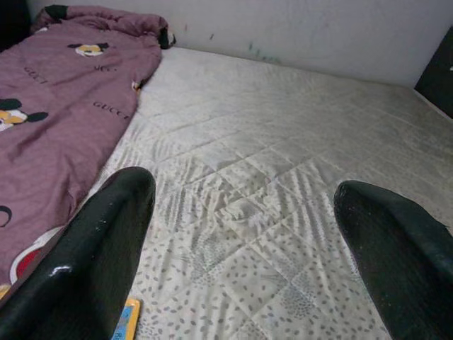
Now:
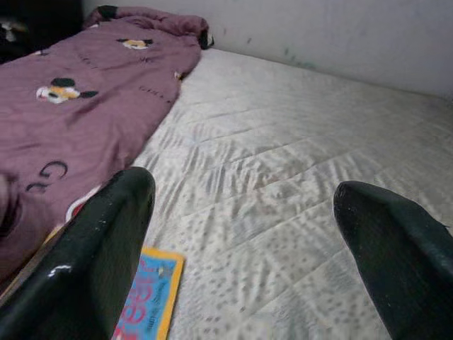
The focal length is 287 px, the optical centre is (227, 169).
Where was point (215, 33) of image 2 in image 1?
[176, 31]
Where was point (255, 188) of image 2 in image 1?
[215, 211]
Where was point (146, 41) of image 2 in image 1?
[101, 45]
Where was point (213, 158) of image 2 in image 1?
[173, 180]
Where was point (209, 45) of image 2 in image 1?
[170, 44]
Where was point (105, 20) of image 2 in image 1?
[54, 21]
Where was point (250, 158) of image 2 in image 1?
[212, 175]
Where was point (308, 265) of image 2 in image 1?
[267, 292]
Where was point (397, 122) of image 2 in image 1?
[361, 118]
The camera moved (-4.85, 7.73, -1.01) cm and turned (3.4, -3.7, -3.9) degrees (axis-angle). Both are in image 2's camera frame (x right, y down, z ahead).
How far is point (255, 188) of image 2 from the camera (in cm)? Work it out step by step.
Same point in image 1: (215, 211)
Lens distortion: small
Without the rotation = (215, 211) rotated by (-3.4, 3.7, 3.9) degrees = (230, 228)
Disparity in y = 228 − 188 = 40 px
Pixels from centre = 228 − 169 = 59 px
Depth = (focal length × move down − pixels from centre × move ahead) / disparity = (287 × 7.73 − 59 × (-1.01)) / 40 = (2218.51 − (-59.59)) / 40 = 2278.1 / 40 = 57.0 cm
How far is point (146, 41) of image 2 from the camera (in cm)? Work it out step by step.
Same point in image 1: (101, 45)
Lens distortion: small
Without the rotation = (101, 45) rotated by (-3.4, 3.7, 3.9) degrees = (133, 60)
Disparity in y = 60 − 41 = 19 px
Pixels from centre = 60 − 169 = -109 px
Depth = (focal length × move down − pixels from centre × move ahead) / disparity = (287 × 7.73 − (-109) × (-1.01)) / 19 = (2218.51 − 110.09) / 19 = 2108.42 / 19 = 111.0 cm
